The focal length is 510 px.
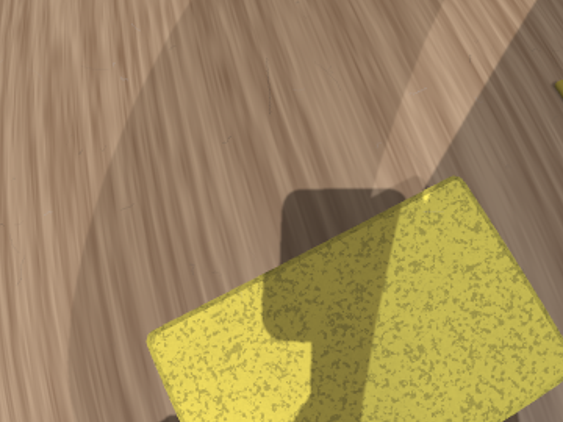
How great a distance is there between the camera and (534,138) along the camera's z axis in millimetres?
158

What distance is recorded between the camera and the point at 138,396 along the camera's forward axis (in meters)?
0.149

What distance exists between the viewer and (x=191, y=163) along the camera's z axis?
175 millimetres

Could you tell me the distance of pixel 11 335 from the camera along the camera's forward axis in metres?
0.163

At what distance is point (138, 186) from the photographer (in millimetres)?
175

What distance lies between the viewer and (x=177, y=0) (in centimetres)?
20.6

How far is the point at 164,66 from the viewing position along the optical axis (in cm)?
19.3

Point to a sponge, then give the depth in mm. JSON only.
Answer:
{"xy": [358, 363], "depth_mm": 112}
